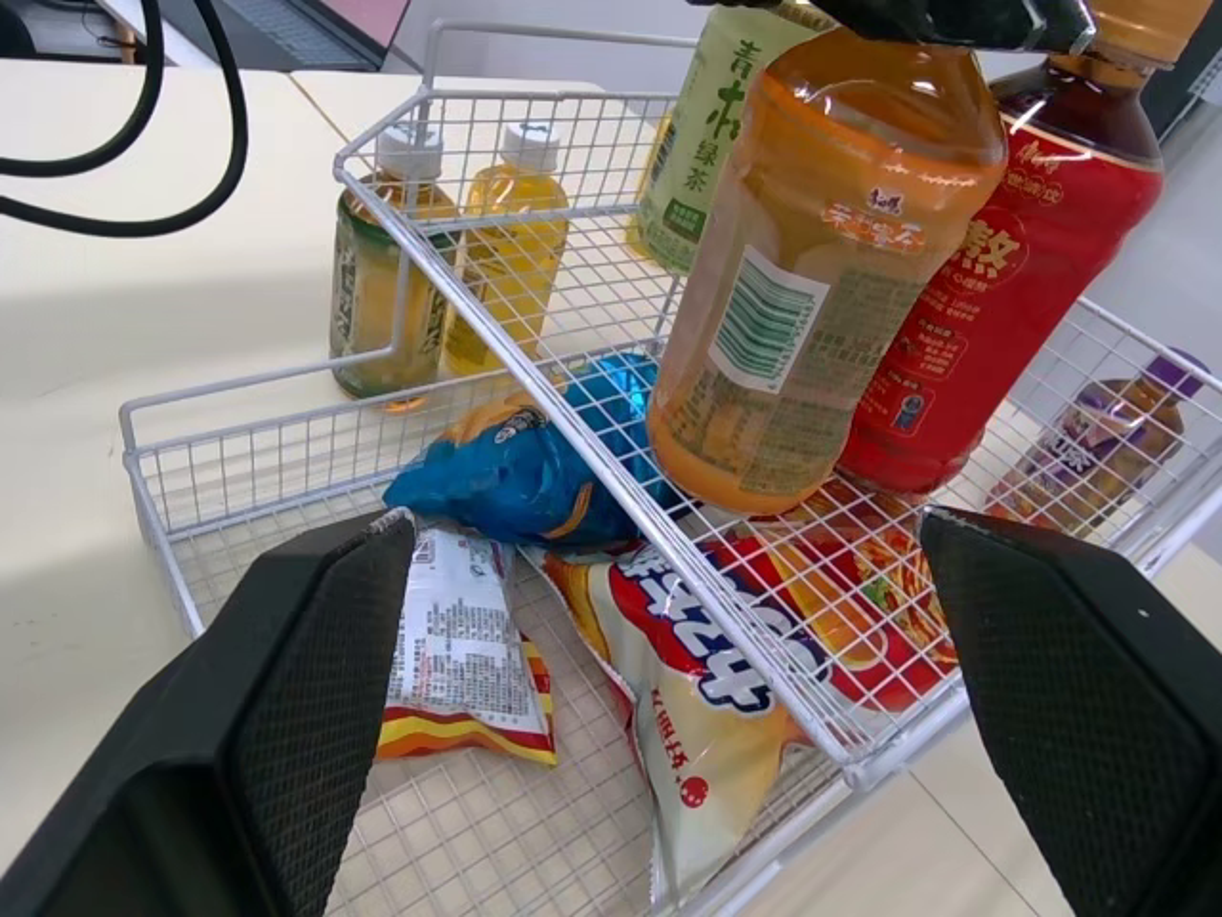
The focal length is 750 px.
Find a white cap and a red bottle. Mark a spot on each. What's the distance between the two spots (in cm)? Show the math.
White cap: pixel (527, 142), depth ~ 36.9 cm
Red bottle: pixel (1083, 176), depth ~ 17.6 cm
Gap in the image plane ~ 18.0 cm
Depth gap = 36.9 - 17.6 = 19.3 cm
Straight-line distance = sqrt(gap in the image plane**2 + depth gap**2) = sqrt(18.0**2 + 19.3**2) = 26.4 cm
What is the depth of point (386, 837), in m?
0.26
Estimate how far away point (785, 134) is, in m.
0.16
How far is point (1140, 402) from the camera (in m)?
0.43
